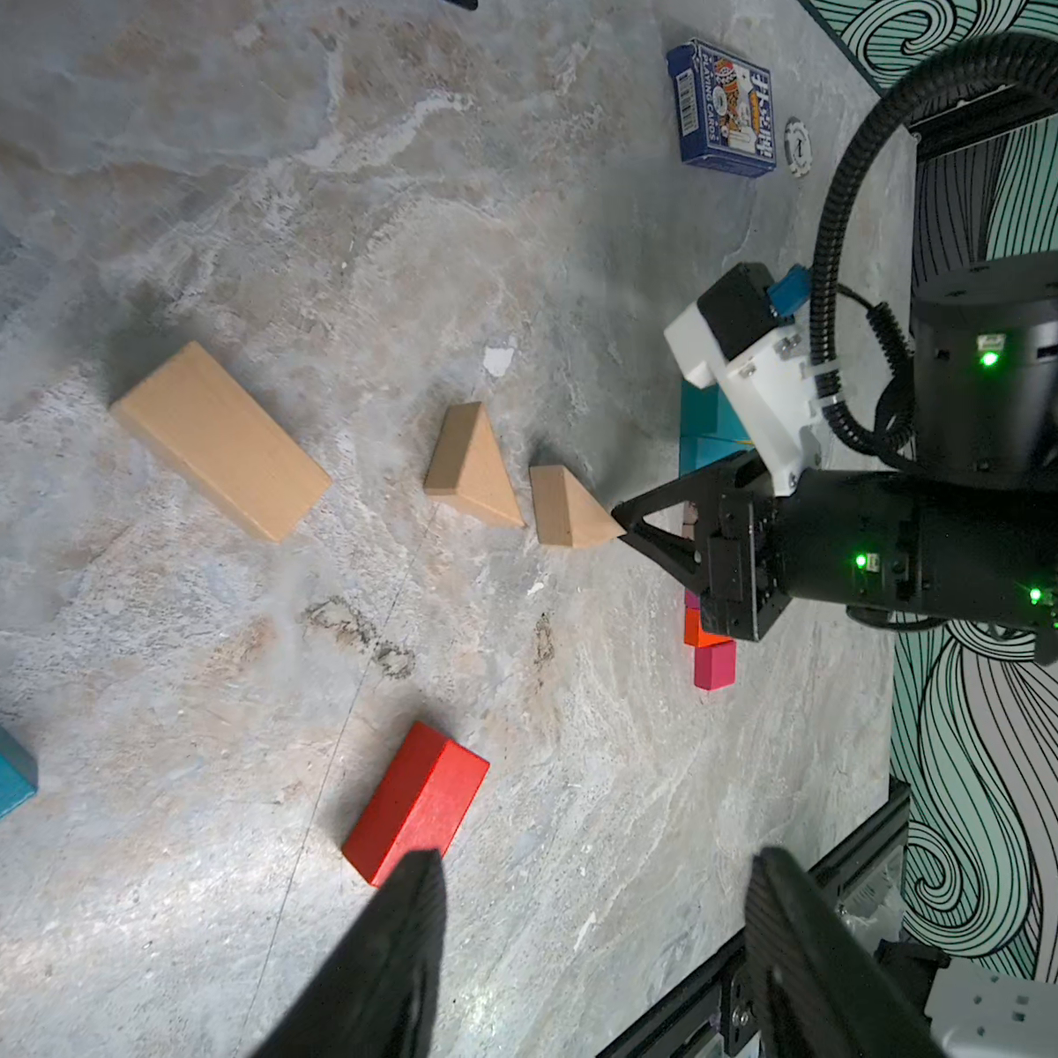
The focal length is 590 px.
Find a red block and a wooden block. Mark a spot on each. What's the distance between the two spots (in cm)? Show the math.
Red block: pixel (412, 817), depth ≈ 24.6 cm
Wooden block: pixel (206, 428), depth ≈ 18.9 cm
Difference across the image ≈ 14.9 cm
Depth difference = 24.6 - 18.9 = 5.7 cm
Total distance = sqrt(difference across the image^2 + depth difference^2) = sqrt(14.9^2 + 5.7^2) = 16.0 cm
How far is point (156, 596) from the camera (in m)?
0.206
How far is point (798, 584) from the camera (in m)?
0.272
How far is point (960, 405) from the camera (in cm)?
19.8
